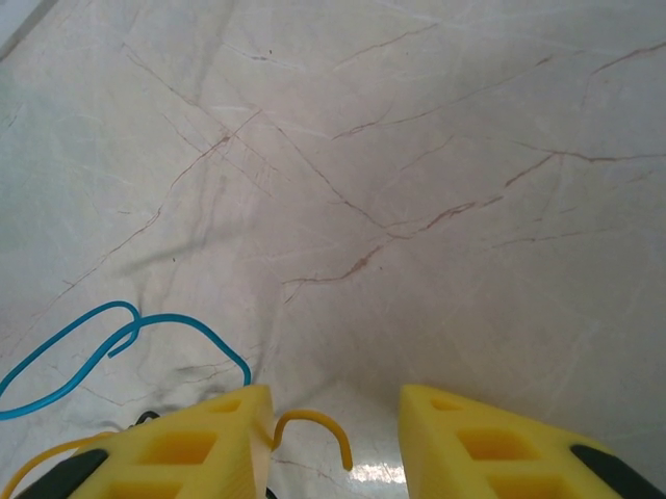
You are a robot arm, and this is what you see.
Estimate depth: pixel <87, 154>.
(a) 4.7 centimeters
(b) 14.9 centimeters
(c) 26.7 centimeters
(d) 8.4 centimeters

b

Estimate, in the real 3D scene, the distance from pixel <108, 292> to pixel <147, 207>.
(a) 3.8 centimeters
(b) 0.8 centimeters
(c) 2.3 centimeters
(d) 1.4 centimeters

a

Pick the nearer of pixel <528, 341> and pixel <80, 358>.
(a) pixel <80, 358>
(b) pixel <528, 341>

b

